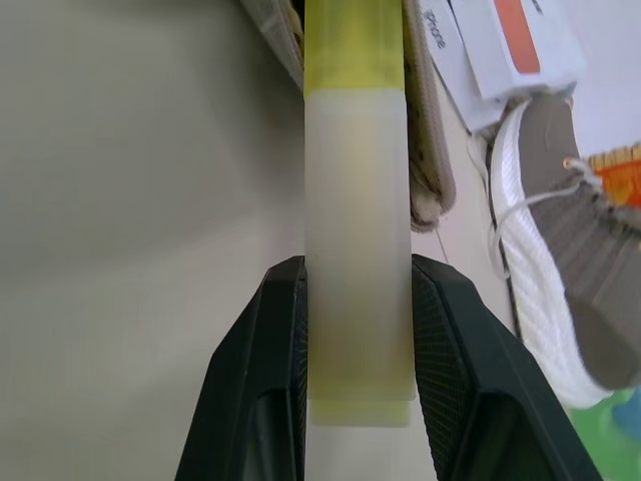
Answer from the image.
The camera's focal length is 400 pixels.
depth difference (the spot at pixel column 453, row 50 farther than the spot at pixel column 251, row 366): 0.243 m
camera depth of the highlighter @ column 356, row 200: 0.089 m
the spot at pixel column 517, row 135 depth (from camera): 0.336 m
3D distance between the spot at pixel column 473, row 451 and the highlighter @ column 356, row 200: 0.052 m
